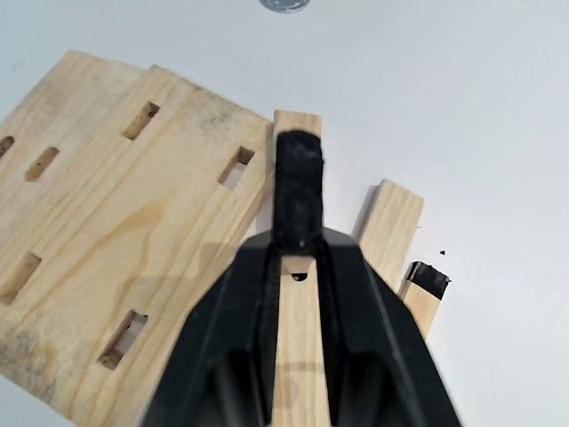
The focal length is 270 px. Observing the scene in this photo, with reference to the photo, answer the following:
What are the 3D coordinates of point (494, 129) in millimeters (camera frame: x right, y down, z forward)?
(194, -91, 255)

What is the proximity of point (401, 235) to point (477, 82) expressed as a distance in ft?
0.637

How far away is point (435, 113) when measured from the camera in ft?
0.841

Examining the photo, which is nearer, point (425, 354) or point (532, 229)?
point (425, 354)

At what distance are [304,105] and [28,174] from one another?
0.225 meters

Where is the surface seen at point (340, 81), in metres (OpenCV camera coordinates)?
(0.050, -0.139, 0.260)

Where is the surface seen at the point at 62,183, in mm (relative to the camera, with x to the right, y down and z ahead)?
(-162, -30, 193)

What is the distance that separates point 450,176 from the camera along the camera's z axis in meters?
0.239

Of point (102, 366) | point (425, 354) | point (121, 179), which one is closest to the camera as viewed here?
point (425, 354)

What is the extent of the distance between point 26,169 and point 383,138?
0.285m

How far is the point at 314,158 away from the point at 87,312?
172mm

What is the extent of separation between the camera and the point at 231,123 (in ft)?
0.704

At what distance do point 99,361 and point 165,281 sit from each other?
0.057 m

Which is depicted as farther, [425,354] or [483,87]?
[483,87]

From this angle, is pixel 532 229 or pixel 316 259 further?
pixel 532 229

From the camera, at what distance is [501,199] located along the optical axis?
235mm

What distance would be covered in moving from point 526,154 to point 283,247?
0.288m

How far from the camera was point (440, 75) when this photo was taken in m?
0.269

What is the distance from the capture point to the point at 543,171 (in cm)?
24.6

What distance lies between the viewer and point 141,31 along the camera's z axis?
26.4 centimetres

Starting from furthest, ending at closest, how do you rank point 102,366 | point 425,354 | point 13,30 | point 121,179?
point 13,30, point 121,179, point 102,366, point 425,354

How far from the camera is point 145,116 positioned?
217 millimetres

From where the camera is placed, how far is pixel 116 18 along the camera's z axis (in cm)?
26.7
